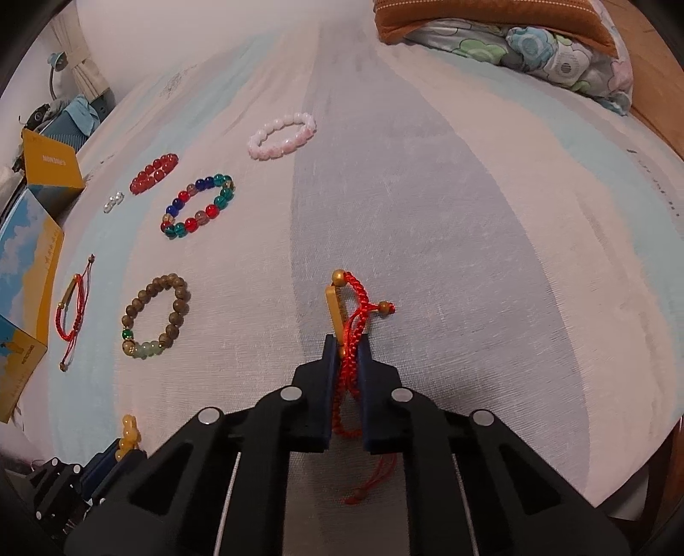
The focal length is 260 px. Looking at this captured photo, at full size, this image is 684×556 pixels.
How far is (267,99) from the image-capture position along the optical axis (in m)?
0.311

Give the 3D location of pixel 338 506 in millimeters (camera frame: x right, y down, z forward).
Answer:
(-5, 100, 85)

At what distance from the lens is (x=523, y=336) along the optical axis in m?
0.113

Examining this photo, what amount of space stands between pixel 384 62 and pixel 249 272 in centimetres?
50.1

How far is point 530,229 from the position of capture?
14.5 centimetres

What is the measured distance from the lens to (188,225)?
0.167m

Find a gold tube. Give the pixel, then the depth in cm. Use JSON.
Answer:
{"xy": [335, 312], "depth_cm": 12.2}

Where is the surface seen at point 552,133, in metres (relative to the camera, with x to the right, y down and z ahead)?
(0.250, -0.179, 0.213)

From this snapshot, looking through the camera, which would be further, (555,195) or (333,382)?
(555,195)

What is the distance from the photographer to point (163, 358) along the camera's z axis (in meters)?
0.125

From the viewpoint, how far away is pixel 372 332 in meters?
0.124

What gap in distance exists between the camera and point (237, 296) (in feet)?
0.461

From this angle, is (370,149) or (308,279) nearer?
(308,279)

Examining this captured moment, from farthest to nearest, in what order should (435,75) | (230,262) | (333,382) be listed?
1. (435,75)
2. (230,262)
3. (333,382)

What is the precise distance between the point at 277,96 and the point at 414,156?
0.265 metres

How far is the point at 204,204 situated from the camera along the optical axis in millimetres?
185

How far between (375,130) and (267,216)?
0.434 feet

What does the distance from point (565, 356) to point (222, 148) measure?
1.123 ft
